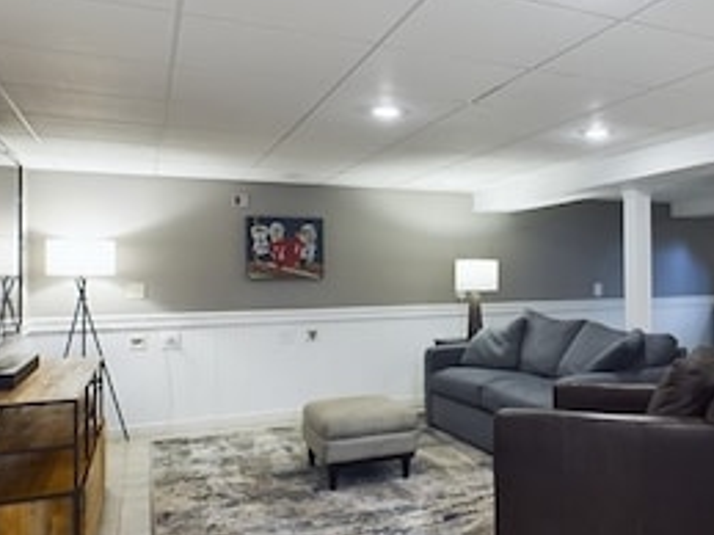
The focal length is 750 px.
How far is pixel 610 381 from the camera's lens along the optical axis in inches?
172

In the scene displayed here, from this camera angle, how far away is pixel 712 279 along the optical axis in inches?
340

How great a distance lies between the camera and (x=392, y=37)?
288cm

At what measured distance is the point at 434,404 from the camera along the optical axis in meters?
6.52

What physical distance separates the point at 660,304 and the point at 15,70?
683cm

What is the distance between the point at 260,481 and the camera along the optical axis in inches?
204

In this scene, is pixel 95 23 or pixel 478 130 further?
pixel 478 130

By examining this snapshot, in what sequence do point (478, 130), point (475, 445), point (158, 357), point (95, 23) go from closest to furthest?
point (95, 23)
point (478, 130)
point (475, 445)
point (158, 357)

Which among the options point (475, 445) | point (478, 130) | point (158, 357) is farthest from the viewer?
point (158, 357)

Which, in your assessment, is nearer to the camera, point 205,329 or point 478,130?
point 478,130

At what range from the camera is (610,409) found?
3.93 metres

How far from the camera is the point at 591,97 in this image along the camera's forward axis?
11.9ft

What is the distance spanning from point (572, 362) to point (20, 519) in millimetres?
3384

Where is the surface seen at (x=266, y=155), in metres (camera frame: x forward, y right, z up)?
(5.84, -0.57, 0.83)

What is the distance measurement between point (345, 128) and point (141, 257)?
298 cm

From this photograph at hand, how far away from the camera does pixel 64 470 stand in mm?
3824

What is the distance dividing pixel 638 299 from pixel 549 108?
2.28 meters

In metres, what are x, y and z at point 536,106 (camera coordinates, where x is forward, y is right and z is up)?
(3.87, 0.97, 0.87)

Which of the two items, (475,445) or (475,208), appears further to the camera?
(475,208)

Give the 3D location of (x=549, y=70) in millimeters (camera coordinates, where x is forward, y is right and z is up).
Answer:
(3184, 865, 878)

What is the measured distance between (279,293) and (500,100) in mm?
3935

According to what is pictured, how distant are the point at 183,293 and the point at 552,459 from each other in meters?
4.60

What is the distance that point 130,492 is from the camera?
522cm
